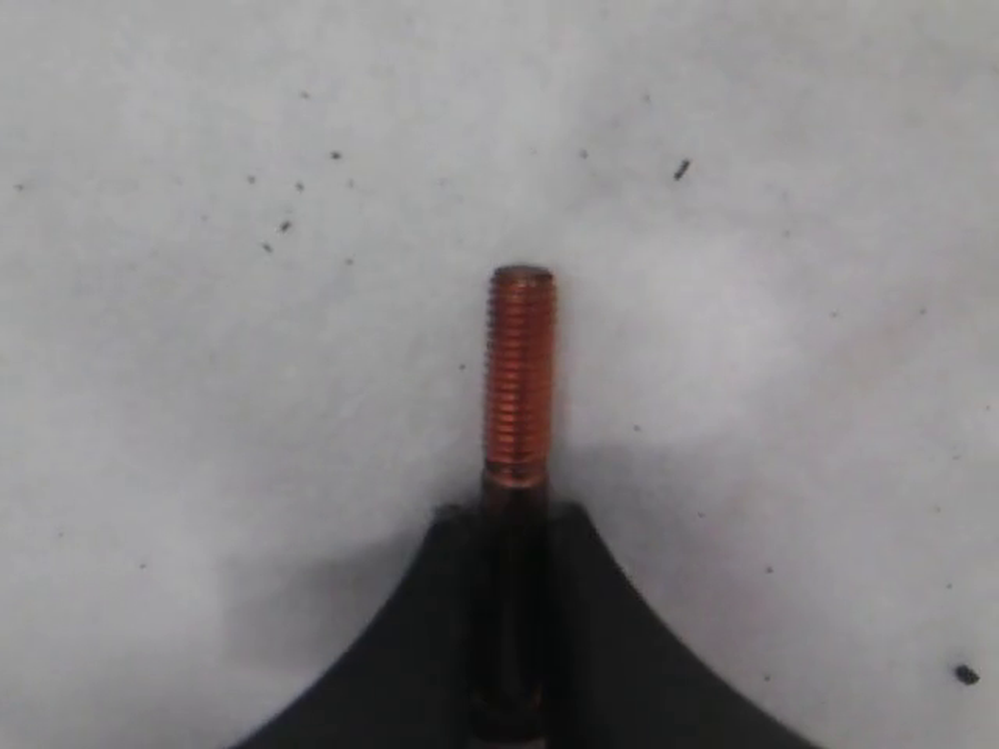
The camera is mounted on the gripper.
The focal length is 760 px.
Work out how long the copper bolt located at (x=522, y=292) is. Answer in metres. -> I make the copper bolt located at (x=522, y=292) about 0.031 m.
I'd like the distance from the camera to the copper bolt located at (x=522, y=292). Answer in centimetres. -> 10.0 cm, roughly.
